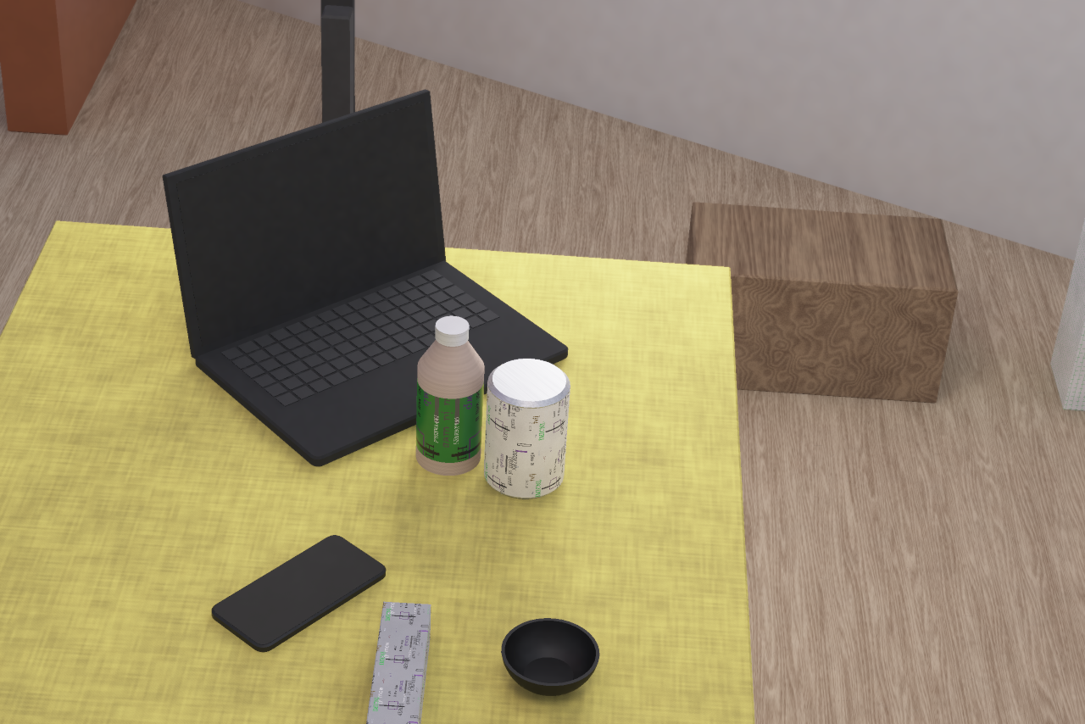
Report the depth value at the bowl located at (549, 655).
1.66 meters
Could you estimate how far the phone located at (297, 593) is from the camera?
1.70 meters
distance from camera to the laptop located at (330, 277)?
2.05 meters
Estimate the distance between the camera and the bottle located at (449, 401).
1.81 meters
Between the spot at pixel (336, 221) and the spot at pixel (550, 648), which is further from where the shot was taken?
the spot at pixel (336, 221)
